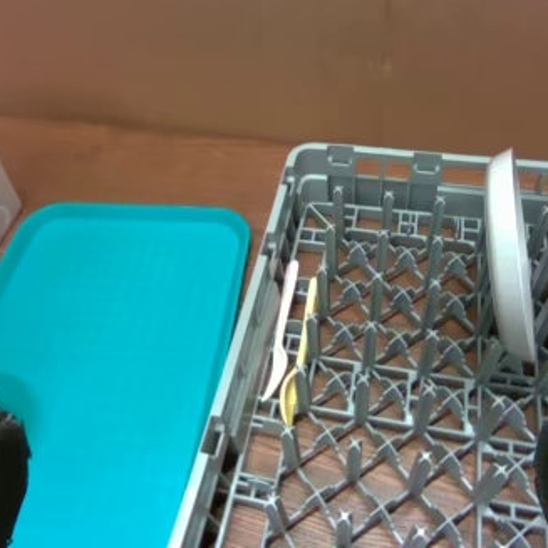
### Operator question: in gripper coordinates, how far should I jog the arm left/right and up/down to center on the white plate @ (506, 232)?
right 162 mm, down 83 mm

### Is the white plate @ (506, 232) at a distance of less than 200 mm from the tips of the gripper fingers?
nope

